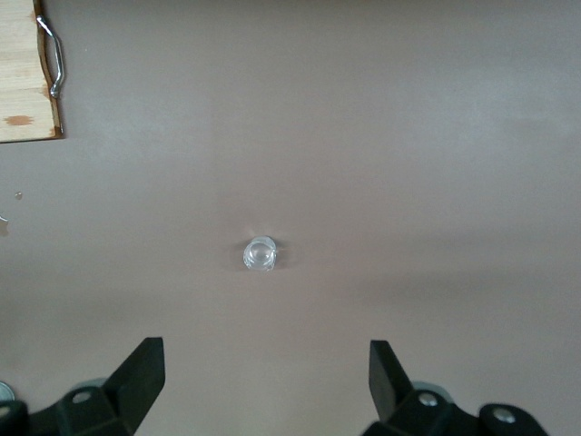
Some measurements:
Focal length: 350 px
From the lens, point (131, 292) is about 24 inches away.
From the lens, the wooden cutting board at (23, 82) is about 21 inches away.
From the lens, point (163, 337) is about 24 inches away.
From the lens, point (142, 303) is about 24 inches away.
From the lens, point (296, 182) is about 22 inches away.
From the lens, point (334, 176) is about 22 inches away.
